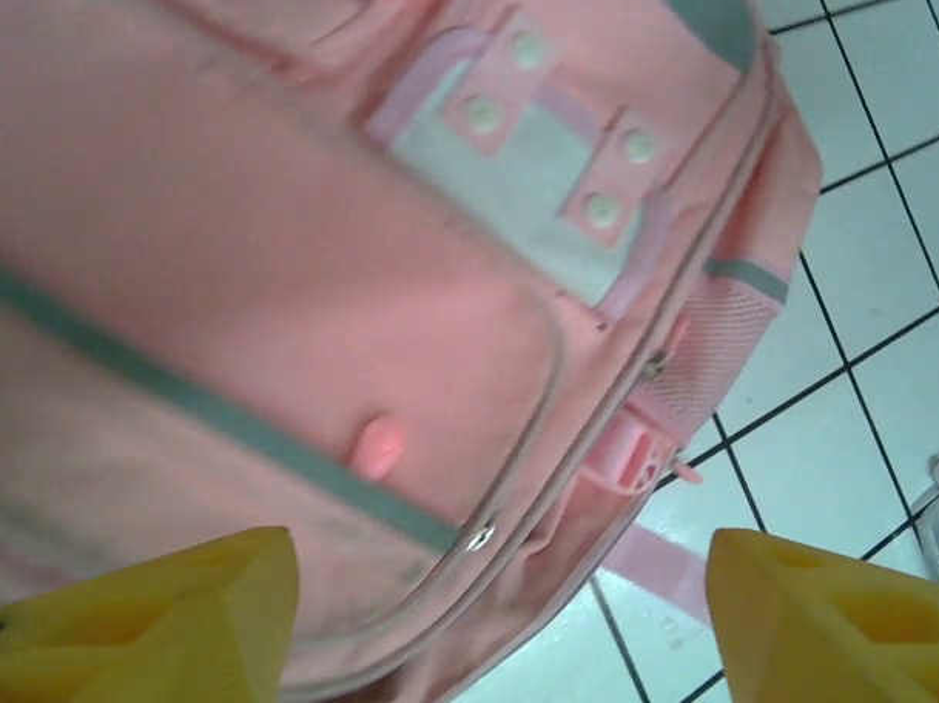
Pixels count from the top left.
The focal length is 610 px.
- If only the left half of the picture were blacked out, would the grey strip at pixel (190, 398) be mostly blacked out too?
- Yes
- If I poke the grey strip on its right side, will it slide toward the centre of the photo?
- No
